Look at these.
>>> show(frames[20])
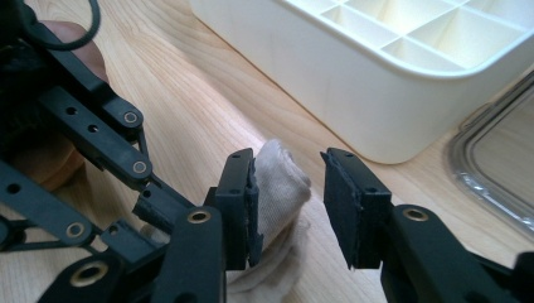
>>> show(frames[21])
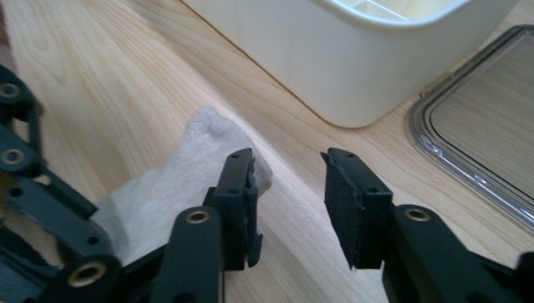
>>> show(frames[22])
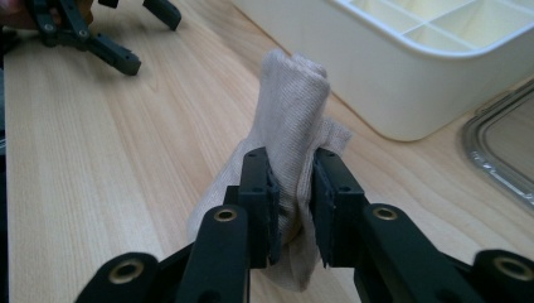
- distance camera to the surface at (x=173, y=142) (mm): 210
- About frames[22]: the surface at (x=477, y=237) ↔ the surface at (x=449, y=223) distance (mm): 15
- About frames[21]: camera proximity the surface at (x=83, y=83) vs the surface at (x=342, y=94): surface at (x=342, y=94)
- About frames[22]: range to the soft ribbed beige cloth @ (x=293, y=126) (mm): 89
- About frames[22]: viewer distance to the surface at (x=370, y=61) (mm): 163
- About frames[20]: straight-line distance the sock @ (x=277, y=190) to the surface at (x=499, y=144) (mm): 170
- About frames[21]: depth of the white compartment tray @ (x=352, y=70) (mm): 137
